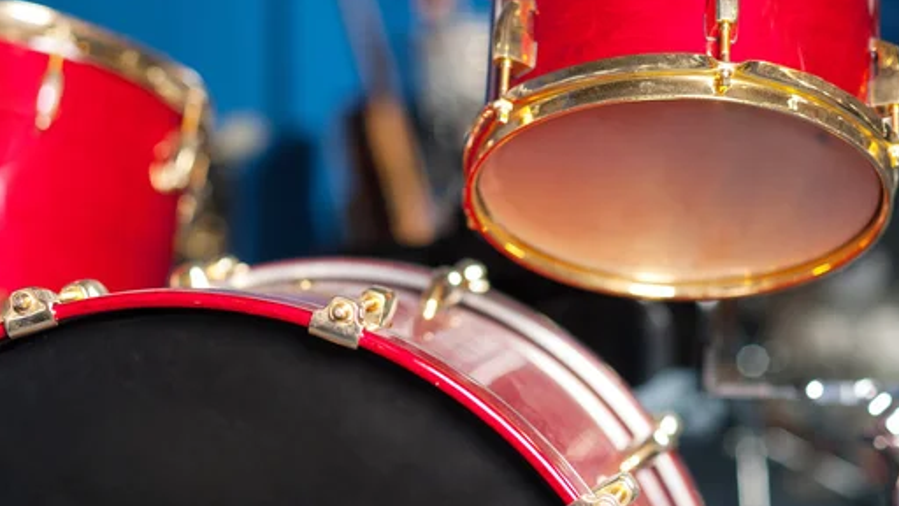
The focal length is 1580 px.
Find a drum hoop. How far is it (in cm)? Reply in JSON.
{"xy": [668, 90], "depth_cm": 108.1}
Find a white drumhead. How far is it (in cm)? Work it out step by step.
Pixel: (680, 195)
Edge pixels: (476, 192), (880, 199)
Size in the image = √((880 − 476)² + (199 − 192)²) = 404 px
Real size ≈ 32.5 cm
Depth = focal length × real size / size in the image = 1580 × 32.5 / 404 = 127.1 cm
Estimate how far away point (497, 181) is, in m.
1.268
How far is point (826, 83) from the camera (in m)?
1.097
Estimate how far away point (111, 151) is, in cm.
148.2
